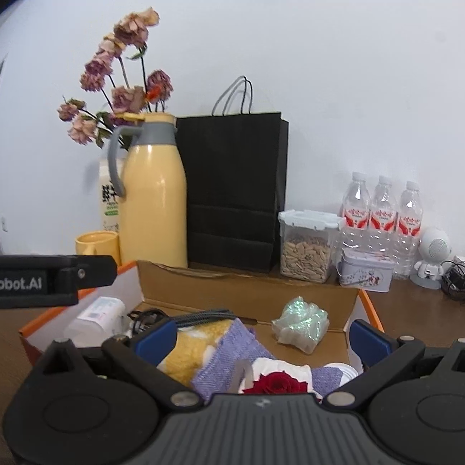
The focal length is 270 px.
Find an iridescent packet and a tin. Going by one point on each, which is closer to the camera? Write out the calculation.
Iridescent packet: pixel (301, 322), depth: about 29.1 cm
Tin: pixel (366, 272), depth: about 48.9 cm
Depths: 29.1 < 48.9
Answer: iridescent packet
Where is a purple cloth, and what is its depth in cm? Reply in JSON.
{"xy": [235, 354], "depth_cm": 23.1}
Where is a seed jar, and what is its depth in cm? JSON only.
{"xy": [307, 247], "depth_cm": 50.4}
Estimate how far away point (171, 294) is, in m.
0.375
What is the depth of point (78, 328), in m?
0.206
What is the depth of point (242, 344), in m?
0.242
